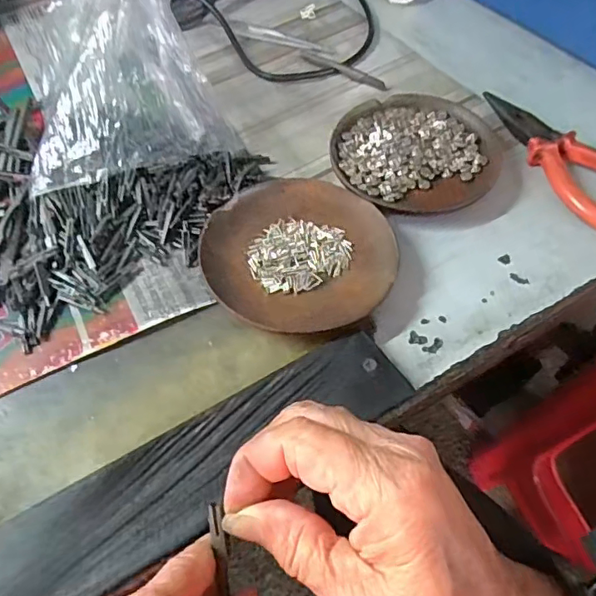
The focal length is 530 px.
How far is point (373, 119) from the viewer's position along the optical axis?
0.389 metres

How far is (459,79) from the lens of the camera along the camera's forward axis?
438 mm

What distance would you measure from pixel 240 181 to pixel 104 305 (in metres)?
0.121

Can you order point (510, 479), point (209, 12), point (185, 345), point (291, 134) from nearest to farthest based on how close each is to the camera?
point (185, 345) < point (291, 134) < point (209, 12) < point (510, 479)

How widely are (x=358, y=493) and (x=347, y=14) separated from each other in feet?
1.492

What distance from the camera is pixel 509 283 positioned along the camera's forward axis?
0.322 m

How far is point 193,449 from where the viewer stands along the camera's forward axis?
0.853 ft

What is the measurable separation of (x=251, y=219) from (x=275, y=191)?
1.02 inches

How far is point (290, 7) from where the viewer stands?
49.6 centimetres

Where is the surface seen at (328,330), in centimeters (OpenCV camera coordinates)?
(1.7, 1.8, 29.1)

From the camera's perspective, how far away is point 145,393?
288mm

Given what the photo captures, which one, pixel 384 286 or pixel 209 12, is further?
pixel 209 12

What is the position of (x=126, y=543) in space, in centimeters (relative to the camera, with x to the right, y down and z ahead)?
(-7.7, 10.9, 23.7)

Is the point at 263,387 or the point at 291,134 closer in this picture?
the point at 263,387

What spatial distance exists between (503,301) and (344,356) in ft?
0.345

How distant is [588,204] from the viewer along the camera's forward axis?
34.1 cm

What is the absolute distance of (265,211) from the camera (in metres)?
0.342

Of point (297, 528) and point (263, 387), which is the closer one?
point (297, 528)

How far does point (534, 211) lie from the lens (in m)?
0.351

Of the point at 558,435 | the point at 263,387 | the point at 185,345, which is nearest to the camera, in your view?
the point at 263,387

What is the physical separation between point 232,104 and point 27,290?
214 mm

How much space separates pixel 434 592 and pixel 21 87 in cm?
47.0

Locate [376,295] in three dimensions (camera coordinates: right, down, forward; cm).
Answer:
(4.4, -0.1, 30.1)
